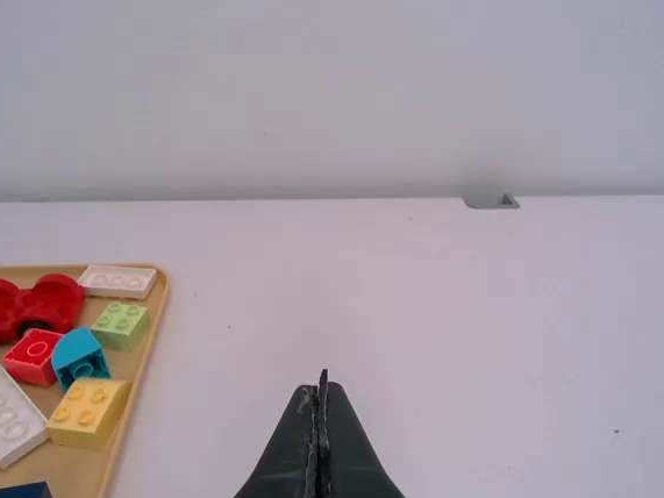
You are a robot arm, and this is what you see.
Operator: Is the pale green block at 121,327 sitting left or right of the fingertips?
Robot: left
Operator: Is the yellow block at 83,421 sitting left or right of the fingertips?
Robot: left
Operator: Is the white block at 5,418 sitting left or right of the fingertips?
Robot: left
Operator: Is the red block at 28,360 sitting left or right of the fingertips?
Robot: left
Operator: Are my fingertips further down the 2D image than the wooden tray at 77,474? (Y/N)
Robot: N
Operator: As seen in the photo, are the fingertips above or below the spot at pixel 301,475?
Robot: above
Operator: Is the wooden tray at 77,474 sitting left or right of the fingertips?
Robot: left
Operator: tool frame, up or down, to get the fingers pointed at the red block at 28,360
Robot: down
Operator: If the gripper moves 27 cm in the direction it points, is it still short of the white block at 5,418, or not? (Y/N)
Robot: N
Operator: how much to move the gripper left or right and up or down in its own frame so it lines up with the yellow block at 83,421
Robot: left by 13.9 cm, then down by 14.5 cm
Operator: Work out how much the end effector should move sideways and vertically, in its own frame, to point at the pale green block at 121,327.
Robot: left by 14.5 cm, then down by 13.6 cm
